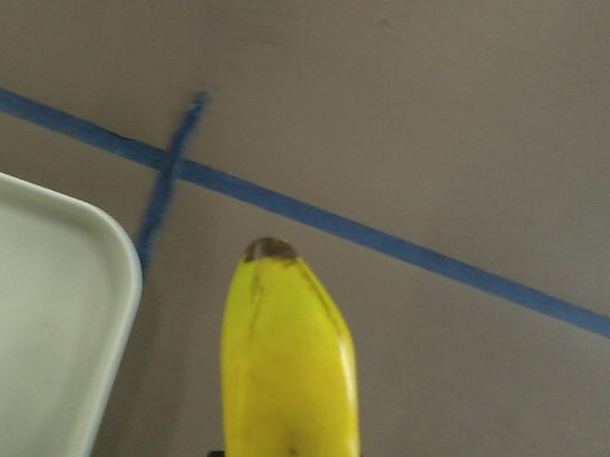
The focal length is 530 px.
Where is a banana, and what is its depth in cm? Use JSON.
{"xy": [286, 347], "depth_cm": 13.5}
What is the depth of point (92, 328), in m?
0.226
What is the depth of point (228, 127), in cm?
25.3
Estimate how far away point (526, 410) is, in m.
0.257
